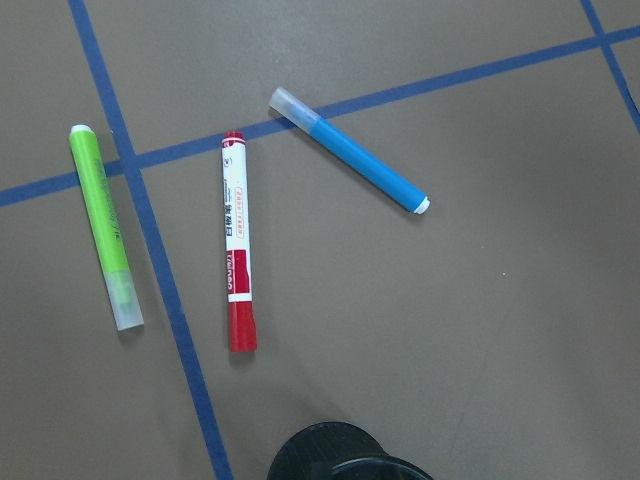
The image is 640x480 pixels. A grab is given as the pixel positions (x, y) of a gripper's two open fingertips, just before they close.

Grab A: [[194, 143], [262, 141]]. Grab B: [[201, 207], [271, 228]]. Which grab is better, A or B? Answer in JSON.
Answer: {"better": "B", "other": "off_balance"}

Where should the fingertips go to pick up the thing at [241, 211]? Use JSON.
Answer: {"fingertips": [[208, 241], [265, 238]]}

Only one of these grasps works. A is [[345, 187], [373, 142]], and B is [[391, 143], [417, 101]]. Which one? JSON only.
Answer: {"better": "A", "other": "misses"}

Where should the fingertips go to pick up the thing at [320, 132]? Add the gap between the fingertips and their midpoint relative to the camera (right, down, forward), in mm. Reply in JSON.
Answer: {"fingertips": [[333, 174], [362, 137]], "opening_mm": 36, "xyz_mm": [20, -62, 334]}

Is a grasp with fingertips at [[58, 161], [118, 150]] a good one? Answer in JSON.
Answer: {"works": false, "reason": "off_balance"}

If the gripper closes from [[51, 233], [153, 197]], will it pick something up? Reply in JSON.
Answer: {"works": true}

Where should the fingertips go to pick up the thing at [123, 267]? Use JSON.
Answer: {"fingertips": [[76, 234], [136, 219]]}

